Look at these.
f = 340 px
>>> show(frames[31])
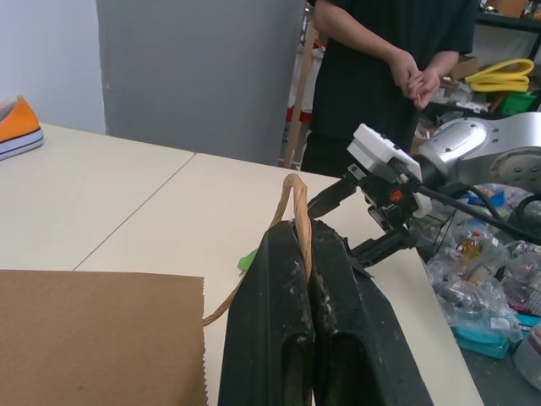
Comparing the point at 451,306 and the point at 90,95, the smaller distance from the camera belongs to the point at 90,95.
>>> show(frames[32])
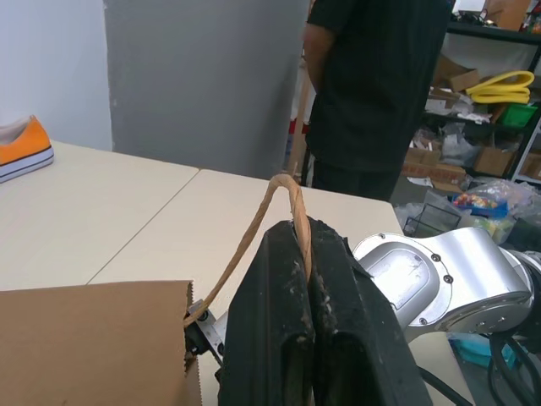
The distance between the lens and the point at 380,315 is 0.062 m.
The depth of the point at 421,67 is 0.873 m.
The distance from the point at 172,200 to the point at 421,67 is 0.741 m.
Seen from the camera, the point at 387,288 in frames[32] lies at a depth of 0.183 m.
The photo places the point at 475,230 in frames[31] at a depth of 1.368 m.
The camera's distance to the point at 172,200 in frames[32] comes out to 0.552 m.
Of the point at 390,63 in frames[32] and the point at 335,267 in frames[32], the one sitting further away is the point at 390,63 in frames[32].
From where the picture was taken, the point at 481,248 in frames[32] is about 0.207 m away.
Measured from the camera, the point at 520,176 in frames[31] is 0.293 m away.
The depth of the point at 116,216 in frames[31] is 0.437 m.
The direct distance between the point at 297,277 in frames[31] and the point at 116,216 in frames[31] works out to 0.427 m.
